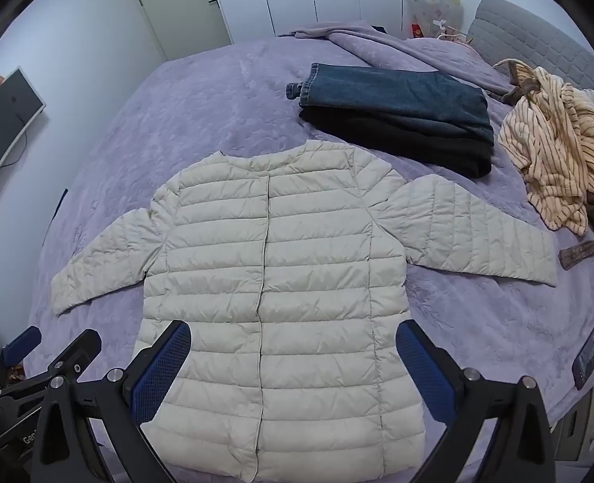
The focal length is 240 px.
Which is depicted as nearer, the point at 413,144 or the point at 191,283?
the point at 191,283

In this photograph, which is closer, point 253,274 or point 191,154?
point 253,274

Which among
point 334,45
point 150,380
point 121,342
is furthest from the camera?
point 334,45

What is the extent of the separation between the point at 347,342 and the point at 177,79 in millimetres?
1245

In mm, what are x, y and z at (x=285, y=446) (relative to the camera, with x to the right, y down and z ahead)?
(-12, 229, 201)

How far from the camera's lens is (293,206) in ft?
1.241

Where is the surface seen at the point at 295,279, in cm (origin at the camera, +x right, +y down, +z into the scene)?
(-0.3, 5.0, 31.3)

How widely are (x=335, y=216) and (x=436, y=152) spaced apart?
0.890ft

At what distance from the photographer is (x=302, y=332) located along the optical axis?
11.04 inches

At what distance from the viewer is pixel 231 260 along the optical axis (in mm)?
336

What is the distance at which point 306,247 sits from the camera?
337 mm

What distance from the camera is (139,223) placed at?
0.392 meters

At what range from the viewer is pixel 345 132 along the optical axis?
0.469 metres

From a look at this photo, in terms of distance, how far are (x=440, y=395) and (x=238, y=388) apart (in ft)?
0.839

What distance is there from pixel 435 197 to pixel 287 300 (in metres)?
0.271

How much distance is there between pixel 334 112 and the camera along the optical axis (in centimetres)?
45.6

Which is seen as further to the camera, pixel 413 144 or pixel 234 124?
pixel 234 124

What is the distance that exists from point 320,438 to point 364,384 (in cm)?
8.3

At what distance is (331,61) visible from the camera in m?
0.717

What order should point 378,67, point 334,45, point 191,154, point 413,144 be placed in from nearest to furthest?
point 413,144 < point 191,154 < point 378,67 < point 334,45

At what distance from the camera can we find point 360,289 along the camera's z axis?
299mm

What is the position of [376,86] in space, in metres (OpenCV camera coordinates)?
(0.179, -0.348, 0.442)

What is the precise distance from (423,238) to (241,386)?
315mm
